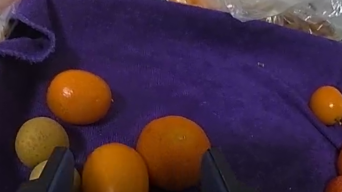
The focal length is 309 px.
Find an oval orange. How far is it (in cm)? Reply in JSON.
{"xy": [115, 188], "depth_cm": 12.2}
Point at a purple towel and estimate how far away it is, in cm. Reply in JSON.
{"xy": [192, 55], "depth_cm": 25.5}
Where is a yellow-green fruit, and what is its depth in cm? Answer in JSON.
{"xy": [41, 141], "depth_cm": 14.1}
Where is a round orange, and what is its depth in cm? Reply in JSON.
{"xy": [174, 152], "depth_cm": 14.4}
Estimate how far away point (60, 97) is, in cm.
16.2
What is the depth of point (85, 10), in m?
0.240
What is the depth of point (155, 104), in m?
0.203
